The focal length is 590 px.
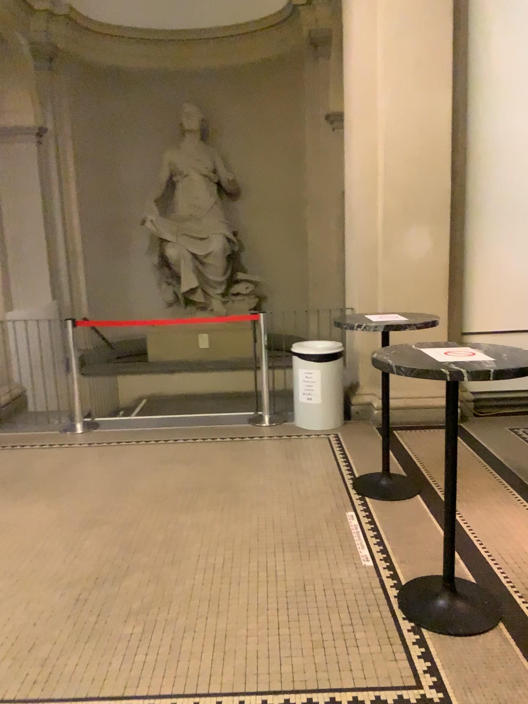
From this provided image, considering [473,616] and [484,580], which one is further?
[484,580]

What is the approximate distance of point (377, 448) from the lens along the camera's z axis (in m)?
4.50

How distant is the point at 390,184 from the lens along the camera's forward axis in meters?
4.87

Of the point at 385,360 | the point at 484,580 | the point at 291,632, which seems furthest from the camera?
the point at 484,580

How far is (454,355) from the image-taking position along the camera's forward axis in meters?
2.29

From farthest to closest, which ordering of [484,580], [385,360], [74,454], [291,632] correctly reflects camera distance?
[74,454]
[484,580]
[291,632]
[385,360]

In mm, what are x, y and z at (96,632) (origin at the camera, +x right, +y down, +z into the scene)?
(-698, 1208, 2457)

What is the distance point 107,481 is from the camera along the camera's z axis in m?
4.08

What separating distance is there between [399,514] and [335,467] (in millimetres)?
817

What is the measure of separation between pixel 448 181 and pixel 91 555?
3934 mm

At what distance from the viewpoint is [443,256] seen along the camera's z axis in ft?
16.3

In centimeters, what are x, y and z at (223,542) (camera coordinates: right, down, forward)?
(-22, 107, 318)

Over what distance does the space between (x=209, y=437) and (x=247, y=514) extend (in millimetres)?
1519

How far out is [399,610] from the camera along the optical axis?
97.6 inches

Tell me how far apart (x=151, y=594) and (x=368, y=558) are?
107cm

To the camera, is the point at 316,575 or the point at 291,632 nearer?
the point at 291,632

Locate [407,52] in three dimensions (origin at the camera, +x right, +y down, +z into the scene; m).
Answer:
(1.16, -2.34, 4.70)

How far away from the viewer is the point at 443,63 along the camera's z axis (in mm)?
4727

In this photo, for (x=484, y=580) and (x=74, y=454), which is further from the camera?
(x=74, y=454)

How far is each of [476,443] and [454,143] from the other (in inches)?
97.4

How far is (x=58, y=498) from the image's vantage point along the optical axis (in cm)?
383

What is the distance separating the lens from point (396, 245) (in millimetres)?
4977

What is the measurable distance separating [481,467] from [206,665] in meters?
2.53
